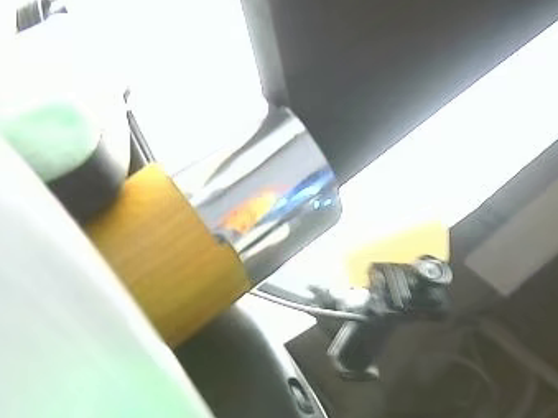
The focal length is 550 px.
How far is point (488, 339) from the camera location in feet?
6.18

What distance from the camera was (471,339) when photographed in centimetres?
189.4

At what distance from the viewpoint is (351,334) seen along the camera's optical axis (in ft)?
1.10

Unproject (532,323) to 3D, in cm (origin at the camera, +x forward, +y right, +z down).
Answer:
(187.4, 87.6, 39.2)

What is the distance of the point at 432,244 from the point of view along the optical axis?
0.32m

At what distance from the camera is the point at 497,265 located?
1.93m

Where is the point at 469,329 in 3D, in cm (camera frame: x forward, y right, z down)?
(190.3, 67.1, 42.3)

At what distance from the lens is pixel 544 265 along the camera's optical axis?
1918mm

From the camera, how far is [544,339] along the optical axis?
72.78 inches

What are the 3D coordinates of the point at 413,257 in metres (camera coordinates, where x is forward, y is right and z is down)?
(0.320, 0.077, 0.029)

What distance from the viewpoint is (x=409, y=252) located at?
0.32 meters

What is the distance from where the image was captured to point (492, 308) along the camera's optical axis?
1913 millimetres
